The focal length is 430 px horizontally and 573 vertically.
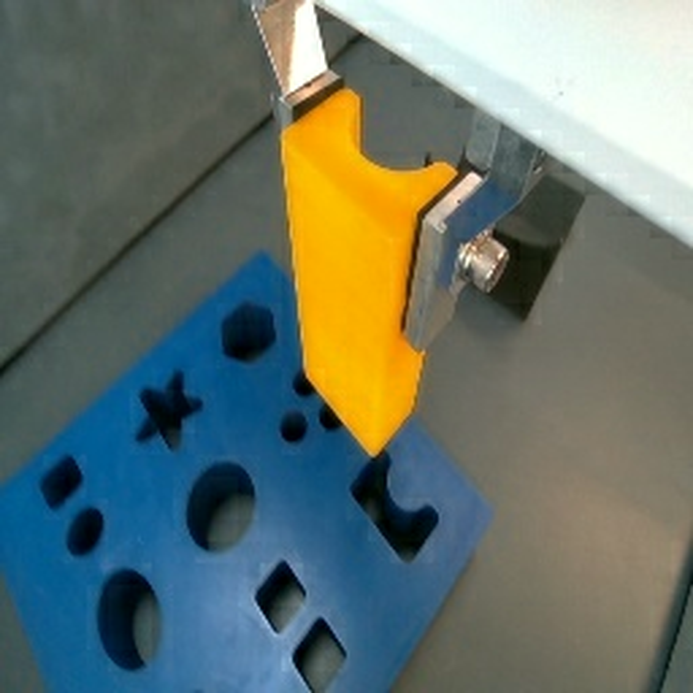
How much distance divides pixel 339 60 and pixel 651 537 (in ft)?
1.644

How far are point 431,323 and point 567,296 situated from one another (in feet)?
1.066

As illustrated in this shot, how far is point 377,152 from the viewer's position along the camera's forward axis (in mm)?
470

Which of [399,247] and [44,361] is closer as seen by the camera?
[399,247]

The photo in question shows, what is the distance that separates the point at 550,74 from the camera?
0.223 feet

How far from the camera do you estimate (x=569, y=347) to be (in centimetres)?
36.5

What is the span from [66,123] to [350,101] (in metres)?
0.355

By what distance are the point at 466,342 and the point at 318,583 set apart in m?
0.205

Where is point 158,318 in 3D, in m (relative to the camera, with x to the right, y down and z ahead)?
(-0.162, -0.021, 0.381)

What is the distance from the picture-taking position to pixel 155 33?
412 millimetres

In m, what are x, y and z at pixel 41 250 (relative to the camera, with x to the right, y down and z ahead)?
(-0.260, -0.065, 0.367)

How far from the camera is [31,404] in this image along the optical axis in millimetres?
347

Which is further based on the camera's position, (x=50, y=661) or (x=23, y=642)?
(x=23, y=642)

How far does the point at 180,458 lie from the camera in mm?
275

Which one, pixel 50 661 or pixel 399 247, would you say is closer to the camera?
pixel 399 247

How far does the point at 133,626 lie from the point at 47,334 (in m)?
0.216

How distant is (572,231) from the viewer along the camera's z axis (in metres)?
0.420

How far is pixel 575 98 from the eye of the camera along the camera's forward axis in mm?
66

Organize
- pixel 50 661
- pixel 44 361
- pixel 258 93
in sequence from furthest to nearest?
pixel 258 93 > pixel 44 361 > pixel 50 661

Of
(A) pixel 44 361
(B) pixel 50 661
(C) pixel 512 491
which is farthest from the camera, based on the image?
(A) pixel 44 361

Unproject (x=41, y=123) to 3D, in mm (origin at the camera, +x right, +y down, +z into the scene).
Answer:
(-256, -147, 363)

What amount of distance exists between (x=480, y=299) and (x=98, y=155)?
1.200ft

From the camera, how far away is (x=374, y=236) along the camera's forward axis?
0.112 m
